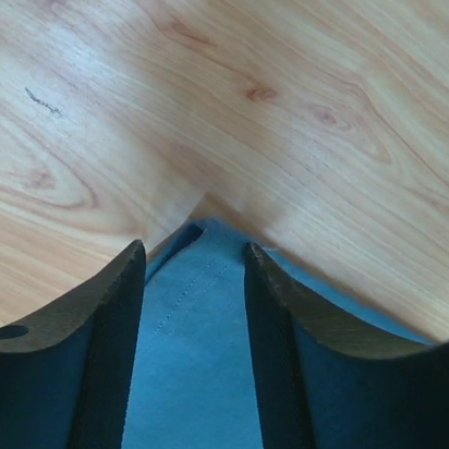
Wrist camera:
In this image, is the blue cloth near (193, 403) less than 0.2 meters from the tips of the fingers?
Yes

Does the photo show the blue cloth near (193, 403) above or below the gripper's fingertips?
Below

